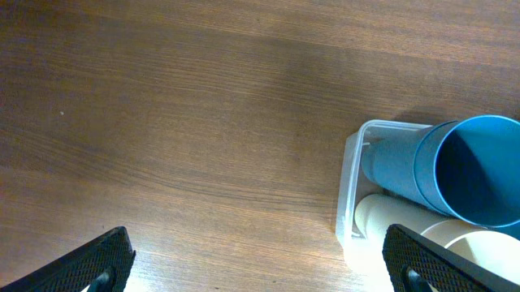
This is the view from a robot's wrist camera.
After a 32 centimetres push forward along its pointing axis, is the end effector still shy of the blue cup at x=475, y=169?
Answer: no
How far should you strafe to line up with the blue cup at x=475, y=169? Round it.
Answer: About 20 centimetres to the right.
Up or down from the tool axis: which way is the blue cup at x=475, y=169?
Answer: Move the gripper down.
